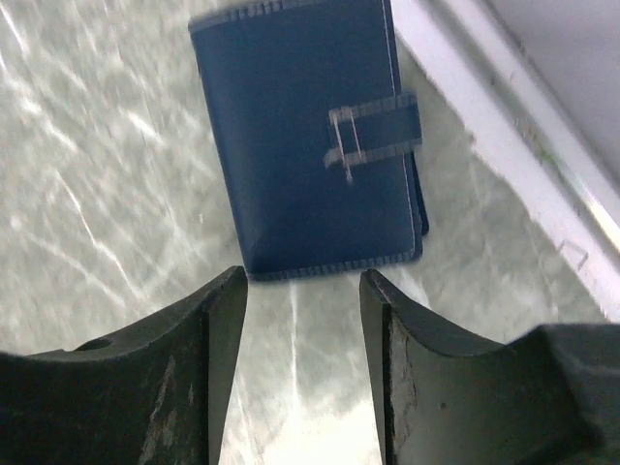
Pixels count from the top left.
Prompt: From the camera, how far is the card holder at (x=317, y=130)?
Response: approx. 0.142 m

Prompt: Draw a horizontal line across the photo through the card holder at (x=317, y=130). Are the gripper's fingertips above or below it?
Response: below

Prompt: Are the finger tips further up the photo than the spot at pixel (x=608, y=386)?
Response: yes

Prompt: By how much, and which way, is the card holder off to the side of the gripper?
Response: 0.003 m right

